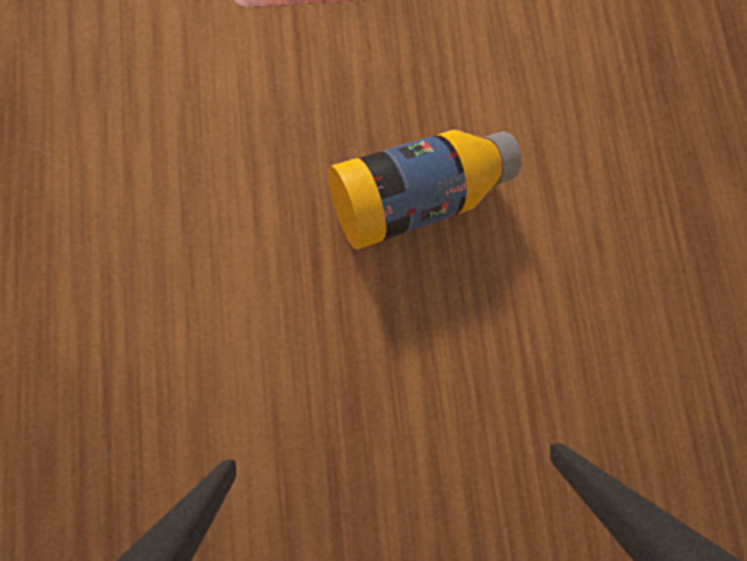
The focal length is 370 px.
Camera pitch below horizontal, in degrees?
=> 77
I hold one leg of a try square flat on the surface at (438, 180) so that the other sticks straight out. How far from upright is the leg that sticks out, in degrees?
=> 19
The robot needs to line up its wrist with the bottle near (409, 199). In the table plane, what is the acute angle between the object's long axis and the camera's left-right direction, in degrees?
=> 22
